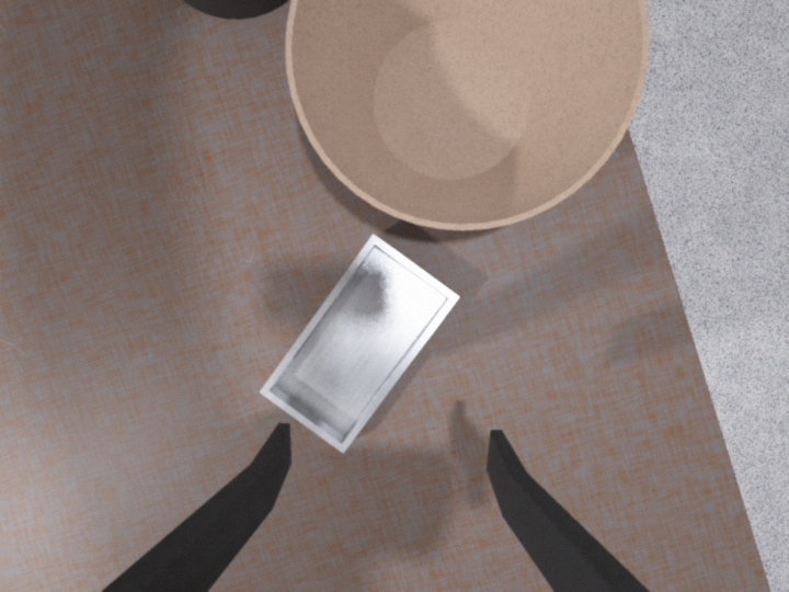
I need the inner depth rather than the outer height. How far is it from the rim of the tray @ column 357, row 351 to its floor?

0.8 centimetres.

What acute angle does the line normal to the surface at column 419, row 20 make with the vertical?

52 deg.

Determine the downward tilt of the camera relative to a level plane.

87 deg.

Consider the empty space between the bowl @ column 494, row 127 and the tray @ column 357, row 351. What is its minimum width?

2.4 centimetres.

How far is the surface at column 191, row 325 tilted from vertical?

90 deg.

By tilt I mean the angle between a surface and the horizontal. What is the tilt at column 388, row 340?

0 deg.

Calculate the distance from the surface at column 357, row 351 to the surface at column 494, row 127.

13.3 centimetres.

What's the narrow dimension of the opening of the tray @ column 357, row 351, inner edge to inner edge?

4.5 centimetres.

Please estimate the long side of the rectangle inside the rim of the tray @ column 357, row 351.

9.1 centimetres.

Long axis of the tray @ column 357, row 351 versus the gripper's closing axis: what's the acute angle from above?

56 deg.

